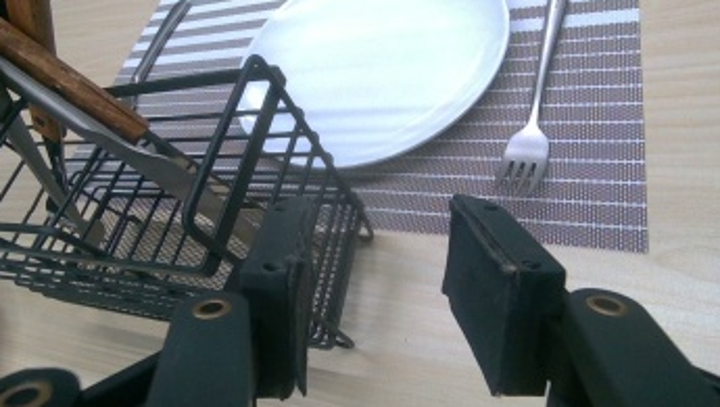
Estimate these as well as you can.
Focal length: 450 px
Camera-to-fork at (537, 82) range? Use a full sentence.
Seen from the camera, the fork at (537, 82) lies at a depth of 0.277 m.
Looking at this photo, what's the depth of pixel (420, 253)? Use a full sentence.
In this image, the depth of pixel (420, 253) is roughly 0.254 m.
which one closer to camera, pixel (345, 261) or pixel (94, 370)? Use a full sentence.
In the depth comparison of pixel (345, 261) and pixel (94, 370), the closer one is pixel (345, 261).
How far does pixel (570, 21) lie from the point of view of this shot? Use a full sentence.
Along the camera's viewing axis, pixel (570, 21) is 0.296 m out.
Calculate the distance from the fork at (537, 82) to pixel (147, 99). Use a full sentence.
A straight line from the fork at (537, 82) to pixel (147, 99) would be 0.331 m long.
